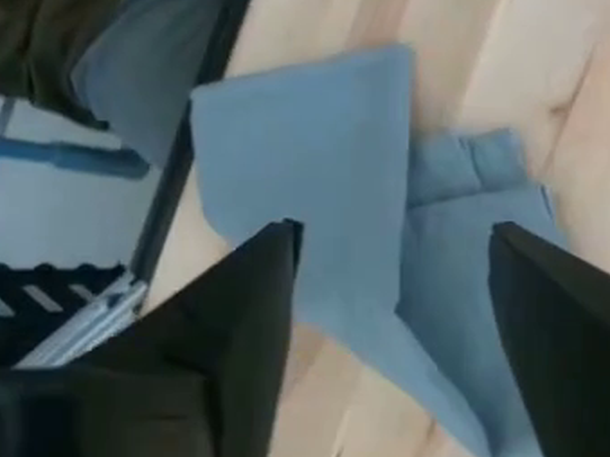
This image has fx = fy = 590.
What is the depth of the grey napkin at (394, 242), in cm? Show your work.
Real size ≈ 11.1 cm
Opposite edges: (323, 330), (480, 137)
Size in the image = √((480 - 323)² + (330 - 137)²) = 249 px
Depth = focal length × real size / size in the image = 590 × 11.1 / 249 = 26.3 cm
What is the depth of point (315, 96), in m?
0.295
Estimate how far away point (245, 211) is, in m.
0.299
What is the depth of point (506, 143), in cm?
25.6
